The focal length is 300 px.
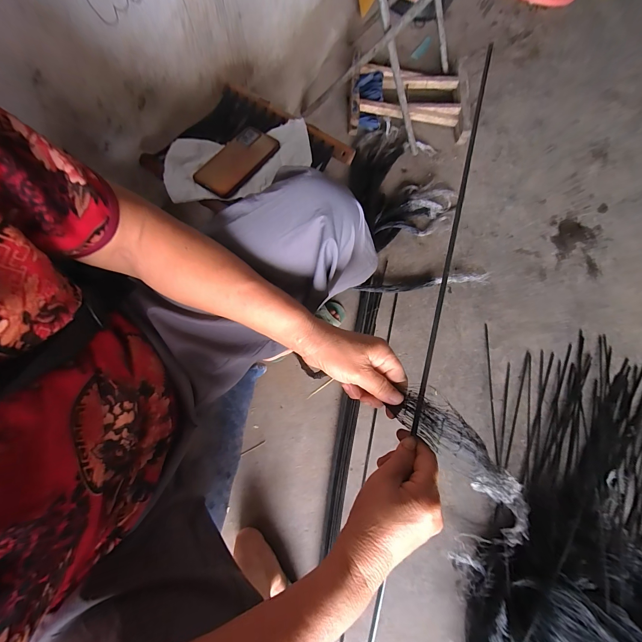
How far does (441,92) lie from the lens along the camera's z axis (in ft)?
3.209

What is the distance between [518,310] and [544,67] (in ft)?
3.158

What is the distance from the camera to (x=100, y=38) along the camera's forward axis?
441 millimetres

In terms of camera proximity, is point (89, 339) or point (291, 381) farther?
point (291, 381)

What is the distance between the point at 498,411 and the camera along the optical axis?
2.302 feet

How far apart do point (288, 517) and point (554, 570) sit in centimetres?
50.4

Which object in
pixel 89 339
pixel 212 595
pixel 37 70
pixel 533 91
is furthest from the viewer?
pixel 533 91

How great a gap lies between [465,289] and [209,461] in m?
0.727

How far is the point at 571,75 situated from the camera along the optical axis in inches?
42.25

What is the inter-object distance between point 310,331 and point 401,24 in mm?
774

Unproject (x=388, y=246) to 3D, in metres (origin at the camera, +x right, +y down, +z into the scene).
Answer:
(0.186, -0.203, 0.824)

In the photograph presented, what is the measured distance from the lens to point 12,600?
15.1 centimetres

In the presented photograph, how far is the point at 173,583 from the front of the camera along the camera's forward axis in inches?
11.65

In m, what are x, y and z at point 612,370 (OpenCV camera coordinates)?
(0.735, 0.126, 0.759)

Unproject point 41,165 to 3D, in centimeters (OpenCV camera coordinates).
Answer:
(-19.4, -10.7, 20.4)

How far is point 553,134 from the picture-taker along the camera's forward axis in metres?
0.991

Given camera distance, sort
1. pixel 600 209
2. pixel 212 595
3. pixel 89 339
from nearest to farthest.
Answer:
pixel 89 339 → pixel 212 595 → pixel 600 209

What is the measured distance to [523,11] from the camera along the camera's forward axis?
1.161 meters

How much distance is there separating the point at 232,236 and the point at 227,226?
0.014 m

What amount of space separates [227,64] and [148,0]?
0.765 ft

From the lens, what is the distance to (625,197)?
3.026 feet

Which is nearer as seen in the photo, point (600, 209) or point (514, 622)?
point (514, 622)

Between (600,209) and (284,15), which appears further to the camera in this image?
(600,209)
